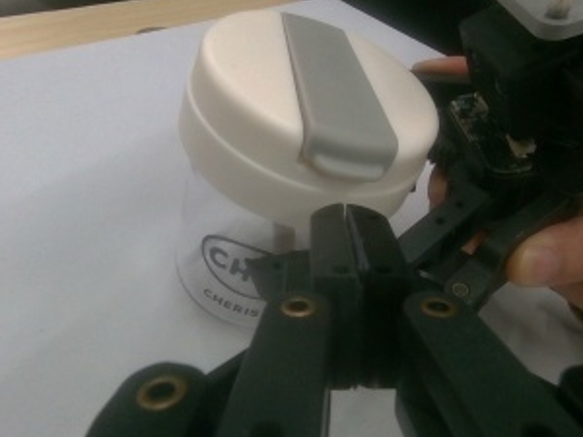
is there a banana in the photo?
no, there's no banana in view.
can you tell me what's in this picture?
a black gripper is in front of a clear container with a cream lid on a white surface, with part of a person's hand at the right.
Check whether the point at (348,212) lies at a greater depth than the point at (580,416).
yes
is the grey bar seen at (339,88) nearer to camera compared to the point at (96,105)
yes
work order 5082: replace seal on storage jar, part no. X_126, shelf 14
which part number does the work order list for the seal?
the part number listed is X_126.
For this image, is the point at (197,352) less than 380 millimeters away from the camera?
yes
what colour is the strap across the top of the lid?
grey
